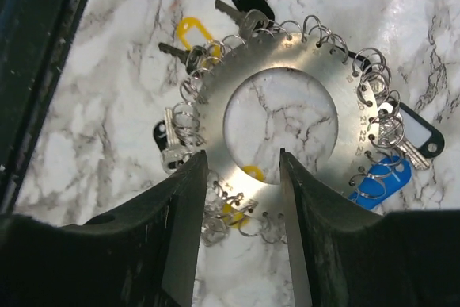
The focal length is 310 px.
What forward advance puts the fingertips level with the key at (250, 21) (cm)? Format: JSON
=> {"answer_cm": 13.6}
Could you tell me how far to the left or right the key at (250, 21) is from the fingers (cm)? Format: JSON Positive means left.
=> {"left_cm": -0.3}
